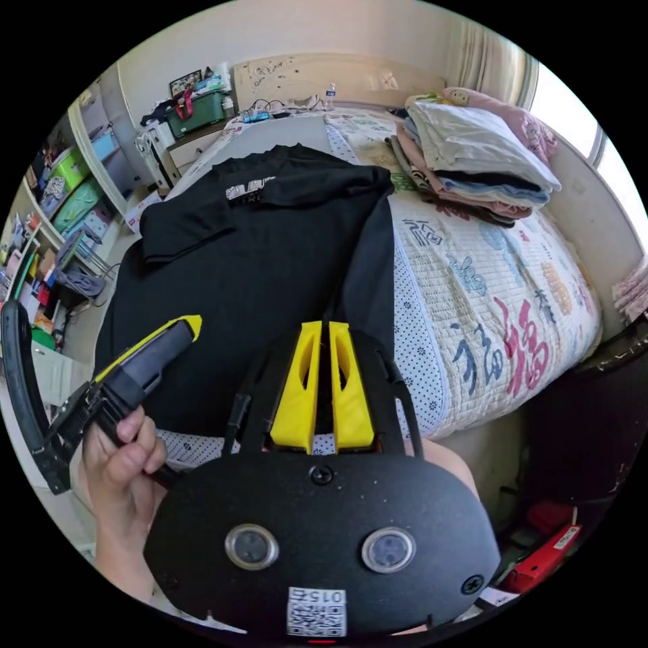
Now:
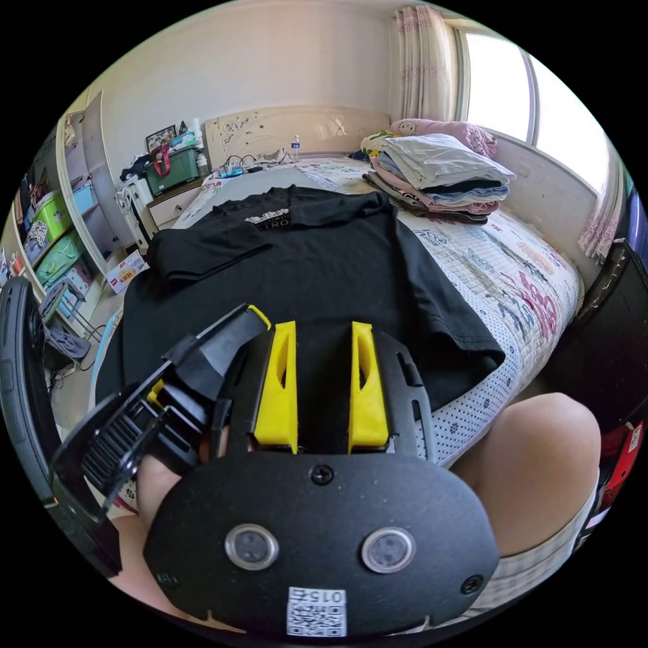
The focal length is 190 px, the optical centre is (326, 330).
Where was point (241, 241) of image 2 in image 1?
[212, 221]
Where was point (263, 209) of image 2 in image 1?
[253, 175]
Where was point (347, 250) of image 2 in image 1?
[299, 244]
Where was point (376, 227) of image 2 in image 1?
[351, 212]
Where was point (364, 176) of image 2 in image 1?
[386, 139]
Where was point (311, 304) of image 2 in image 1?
[236, 307]
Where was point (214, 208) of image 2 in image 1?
[213, 167]
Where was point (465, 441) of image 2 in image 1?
hidden
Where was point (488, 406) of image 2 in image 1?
hidden
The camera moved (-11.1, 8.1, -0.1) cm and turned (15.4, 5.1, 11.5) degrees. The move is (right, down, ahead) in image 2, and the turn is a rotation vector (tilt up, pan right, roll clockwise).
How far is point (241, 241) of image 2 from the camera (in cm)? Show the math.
Same point in image 1: (212, 221)
Lens distortion: too large to triangulate
Depth ≈ 29.2 cm
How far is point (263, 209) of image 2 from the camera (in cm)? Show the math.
Same point in image 1: (253, 175)
Lens distortion: too large to triangulate
Depth ≈ 41.2 cm
